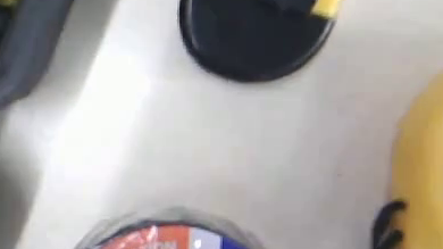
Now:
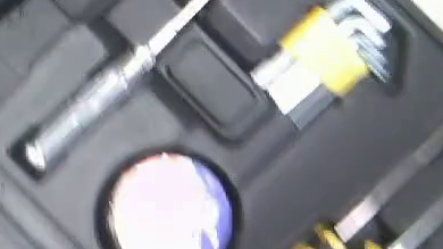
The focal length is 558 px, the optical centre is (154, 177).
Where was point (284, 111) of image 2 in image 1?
out of view
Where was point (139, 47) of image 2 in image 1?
out of view
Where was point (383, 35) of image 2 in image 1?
out of view
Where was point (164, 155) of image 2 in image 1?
out of view
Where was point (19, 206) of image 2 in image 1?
out of view
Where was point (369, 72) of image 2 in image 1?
out of view
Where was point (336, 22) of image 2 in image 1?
out of view
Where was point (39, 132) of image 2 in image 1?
out of view
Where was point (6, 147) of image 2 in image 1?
out of view
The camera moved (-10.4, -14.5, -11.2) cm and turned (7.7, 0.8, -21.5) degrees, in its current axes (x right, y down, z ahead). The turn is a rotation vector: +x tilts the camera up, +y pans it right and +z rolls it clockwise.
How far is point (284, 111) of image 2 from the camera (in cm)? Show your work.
Match in image 1: out of view, so can't triangulate
Depth ≈ 24.7 cm
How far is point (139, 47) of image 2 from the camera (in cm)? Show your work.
Match in image 1: out of view, so can't triangulate
Depth ≈ 24.9 cm
